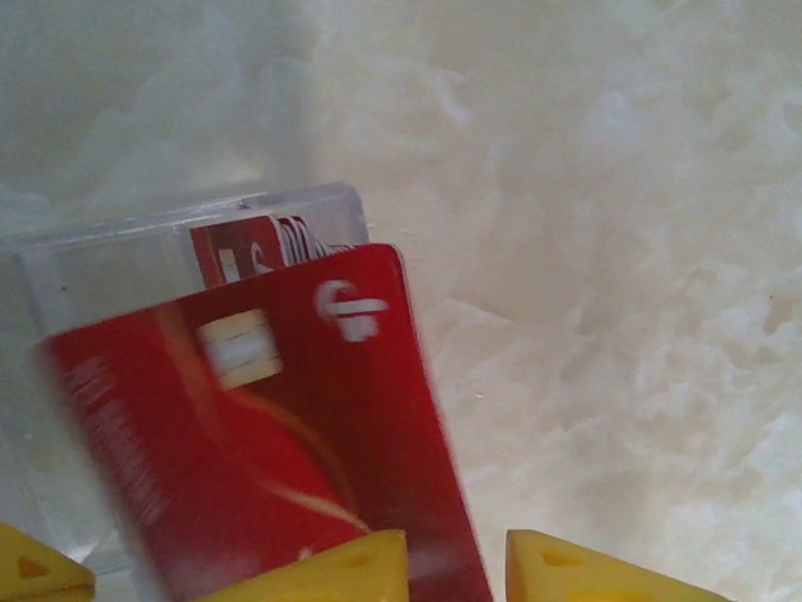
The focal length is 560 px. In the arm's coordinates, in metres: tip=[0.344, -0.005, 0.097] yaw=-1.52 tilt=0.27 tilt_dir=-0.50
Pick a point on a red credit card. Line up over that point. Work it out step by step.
Red credit card: pixel (283, 455)
Going straight down, the gripper lands at: (447, 519)
Gap right in the image: about -0.029 m
Gap up in the image: about 0.016 m
Image right, in the arm's axes = (cos(yaw), sin(yaw)) = (cos(-1.52), sin(-1.52)) = (0.051, -0.999)
Image up, in the arm's axes = (-sin(yaw), cos(yaw)) = (0.999, 0.051)
Move = gap right * image right + gap up * image up = -0.029 * (0.051, -0.999) + 0.016 * (0.999, 0.051) = (0.015, 0.030) m
New position = tip + move = (0.344, -0.005) + (0.015, 0.030) = (0.359, 0.025) m
Length of the move = sqrt(0.015^2 + 0.030^2) = 0.034 m
Lined up before the move (within 0.02 m)? 0.034 >= 0.02, so no
